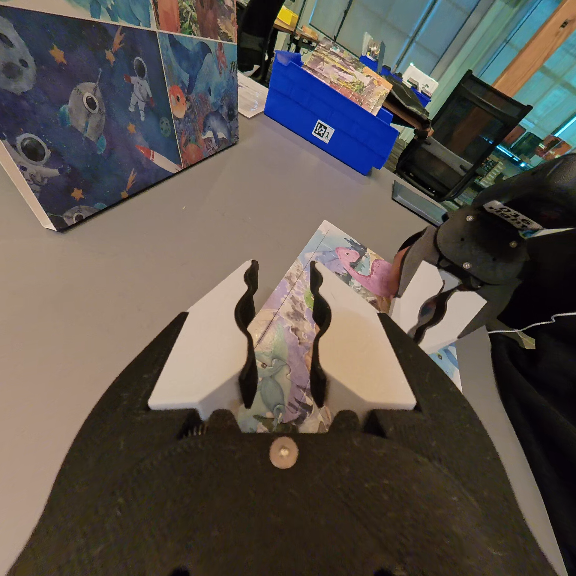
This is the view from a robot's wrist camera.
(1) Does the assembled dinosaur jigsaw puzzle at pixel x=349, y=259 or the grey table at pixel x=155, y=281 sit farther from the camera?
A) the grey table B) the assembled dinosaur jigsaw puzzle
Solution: B)
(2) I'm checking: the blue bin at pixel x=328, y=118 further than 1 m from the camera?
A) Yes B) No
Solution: B)
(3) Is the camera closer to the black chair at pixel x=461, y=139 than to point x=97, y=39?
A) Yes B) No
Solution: B)
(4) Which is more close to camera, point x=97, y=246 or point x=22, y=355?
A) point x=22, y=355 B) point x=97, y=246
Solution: A)
